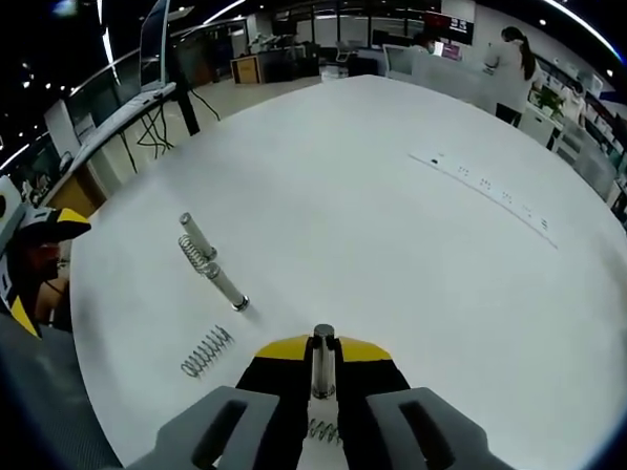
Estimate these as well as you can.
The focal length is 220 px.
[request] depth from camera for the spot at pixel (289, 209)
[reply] 252 millimeters.
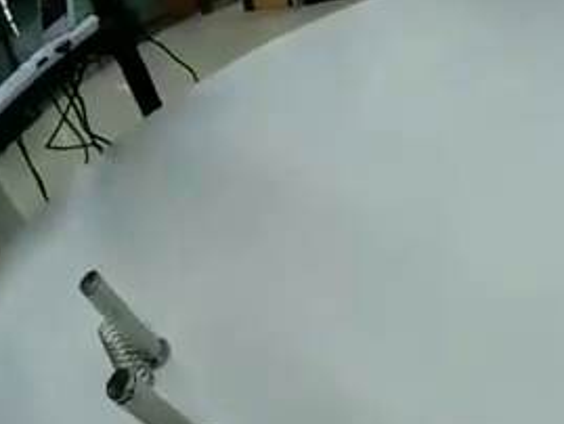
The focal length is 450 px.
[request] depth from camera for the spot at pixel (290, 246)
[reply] 241 millimeters.
